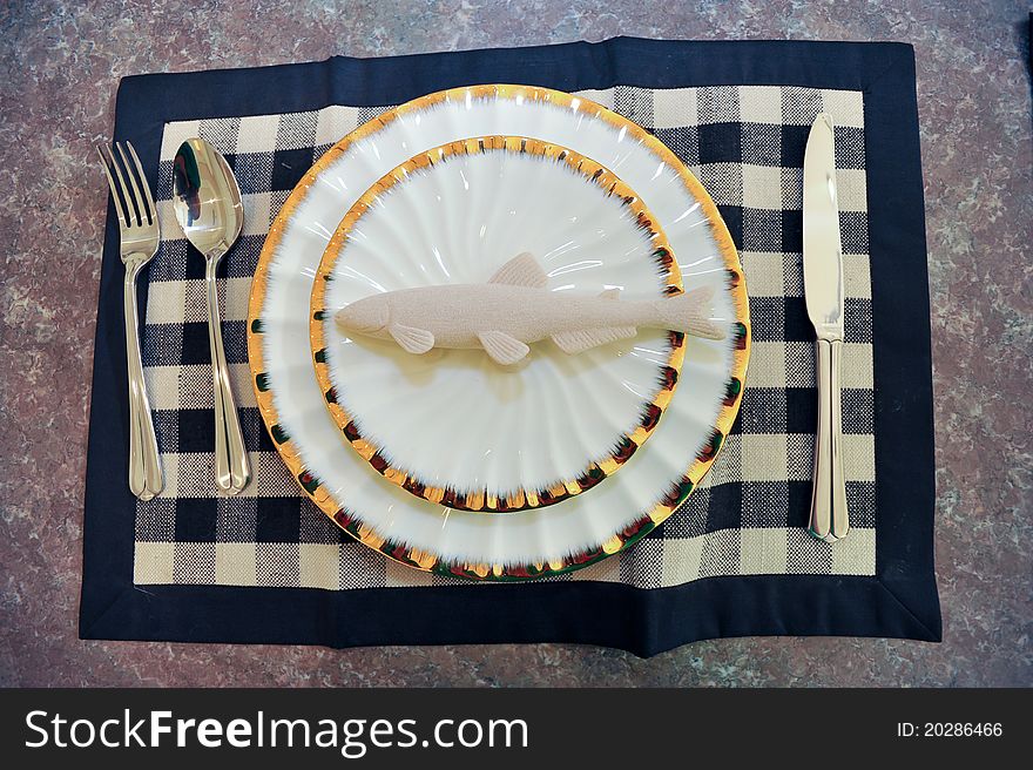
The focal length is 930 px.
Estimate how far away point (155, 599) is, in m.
0.535
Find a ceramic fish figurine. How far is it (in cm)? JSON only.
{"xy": [517, 316], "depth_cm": 45.8}
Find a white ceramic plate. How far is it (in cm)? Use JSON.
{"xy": [470, 529], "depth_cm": 48.5}
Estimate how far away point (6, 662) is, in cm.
54.5
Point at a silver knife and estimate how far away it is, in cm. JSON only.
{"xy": [824, 324], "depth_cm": 51.8}
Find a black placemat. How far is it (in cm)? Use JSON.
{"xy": [562, 602], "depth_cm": 53.1}
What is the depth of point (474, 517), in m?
0.486
